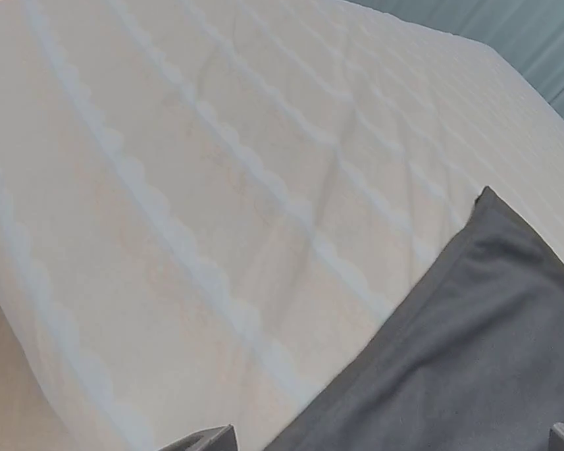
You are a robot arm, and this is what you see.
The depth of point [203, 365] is 16.3 centimetres.
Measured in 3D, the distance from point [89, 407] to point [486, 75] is 96.3 centimetres.
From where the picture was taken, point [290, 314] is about 19.1 centimetres away.
